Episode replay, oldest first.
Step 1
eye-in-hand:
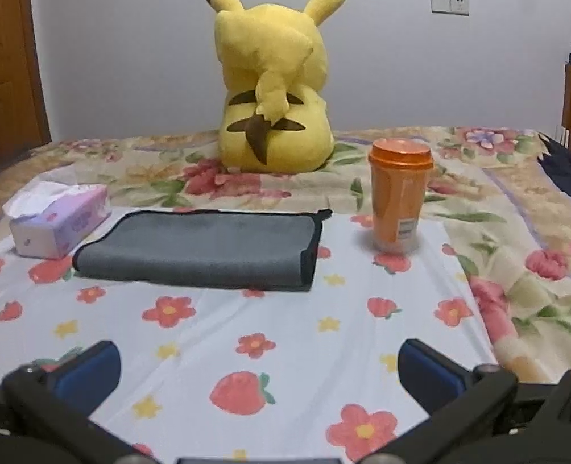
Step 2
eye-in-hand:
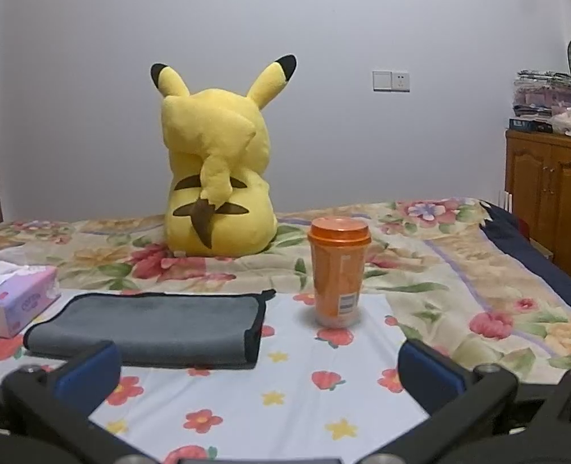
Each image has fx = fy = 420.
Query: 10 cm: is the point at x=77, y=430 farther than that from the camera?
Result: No.
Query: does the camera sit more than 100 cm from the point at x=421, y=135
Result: Yes.
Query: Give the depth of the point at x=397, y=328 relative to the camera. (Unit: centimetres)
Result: Around 54.0 cm.
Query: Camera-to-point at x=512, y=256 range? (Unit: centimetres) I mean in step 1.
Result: I'd say 53.4 cm.
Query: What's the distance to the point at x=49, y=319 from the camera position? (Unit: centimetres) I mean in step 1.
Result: About 41.0 cm from the camera.
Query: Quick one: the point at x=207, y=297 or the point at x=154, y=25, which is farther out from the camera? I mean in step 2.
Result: The point at x=154, y=25, by depth.
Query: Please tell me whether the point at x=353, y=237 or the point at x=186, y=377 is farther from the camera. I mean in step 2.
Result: The point at x=353, y=237 is further away.
